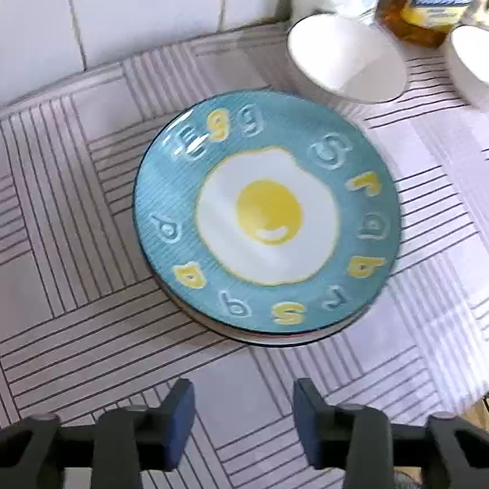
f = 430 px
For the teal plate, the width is 201 millimeters.
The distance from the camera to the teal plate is 333 millimeters.
